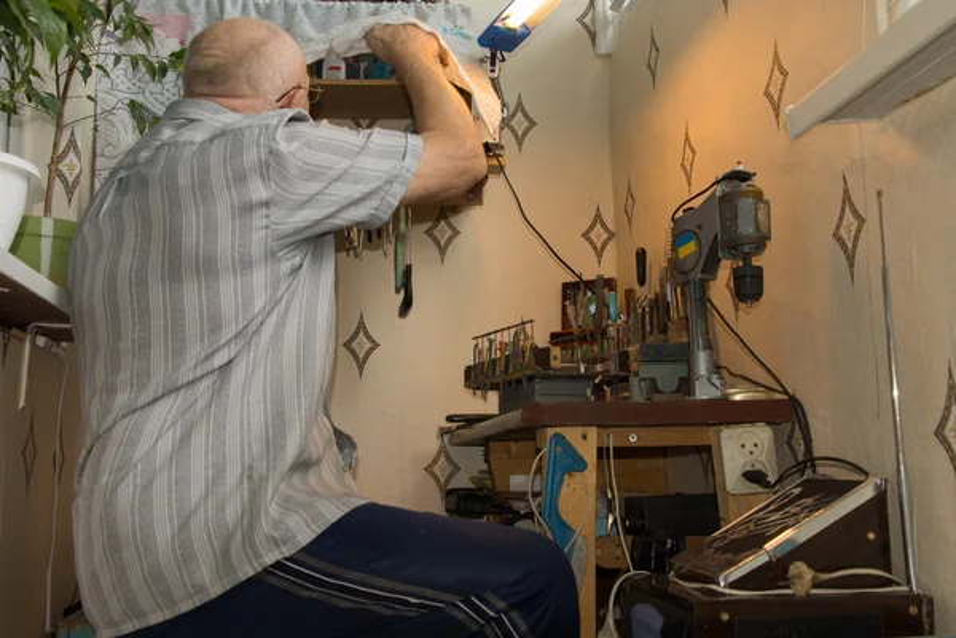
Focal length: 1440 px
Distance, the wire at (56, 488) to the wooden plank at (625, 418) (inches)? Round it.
approximately 41 in
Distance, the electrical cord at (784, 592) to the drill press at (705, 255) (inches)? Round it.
approximately 28 in
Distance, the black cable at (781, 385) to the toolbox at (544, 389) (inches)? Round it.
approximately 16 in
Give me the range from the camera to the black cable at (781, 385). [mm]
approximately 2516 mm
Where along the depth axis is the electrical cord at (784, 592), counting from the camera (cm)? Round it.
approximately 197 cm
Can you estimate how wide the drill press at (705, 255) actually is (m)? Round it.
approximately 0.15 m
